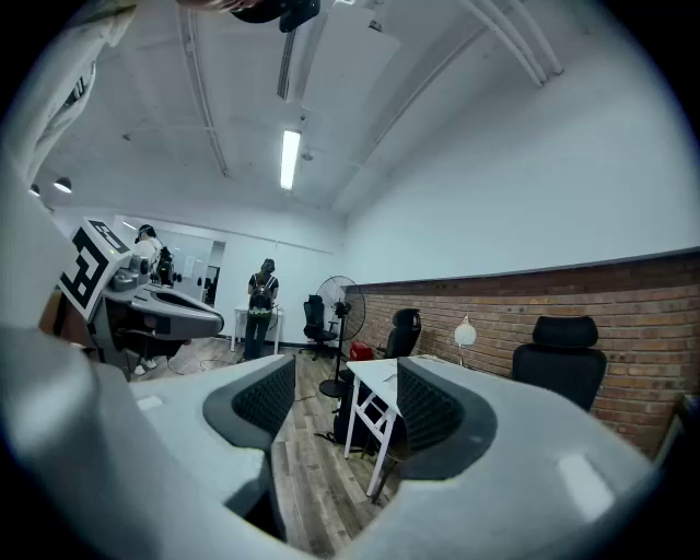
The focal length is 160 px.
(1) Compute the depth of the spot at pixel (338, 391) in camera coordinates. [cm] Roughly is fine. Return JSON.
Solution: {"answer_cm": 184}
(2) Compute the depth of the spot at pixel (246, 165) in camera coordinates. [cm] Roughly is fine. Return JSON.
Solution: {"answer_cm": 256}
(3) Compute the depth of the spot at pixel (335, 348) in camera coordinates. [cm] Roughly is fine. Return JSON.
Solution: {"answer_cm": 344}
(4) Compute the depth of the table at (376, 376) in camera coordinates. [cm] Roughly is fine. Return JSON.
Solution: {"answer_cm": 89}
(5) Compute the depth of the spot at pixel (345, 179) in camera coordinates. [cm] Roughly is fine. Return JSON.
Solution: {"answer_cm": 270}
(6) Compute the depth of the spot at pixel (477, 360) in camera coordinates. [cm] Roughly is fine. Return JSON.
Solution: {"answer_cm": 97}
